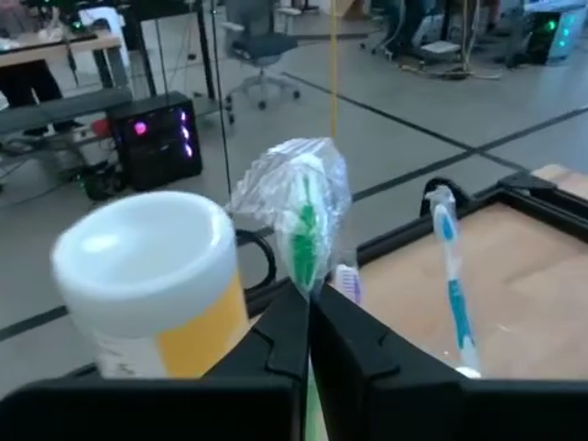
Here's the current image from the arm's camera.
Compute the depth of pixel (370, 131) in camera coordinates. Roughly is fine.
299 cm
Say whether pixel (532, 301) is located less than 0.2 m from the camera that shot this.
no
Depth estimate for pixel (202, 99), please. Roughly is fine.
338 cm
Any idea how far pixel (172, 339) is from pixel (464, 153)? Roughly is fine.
276 cm
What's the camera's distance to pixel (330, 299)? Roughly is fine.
9 cm
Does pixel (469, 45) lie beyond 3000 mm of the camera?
yes
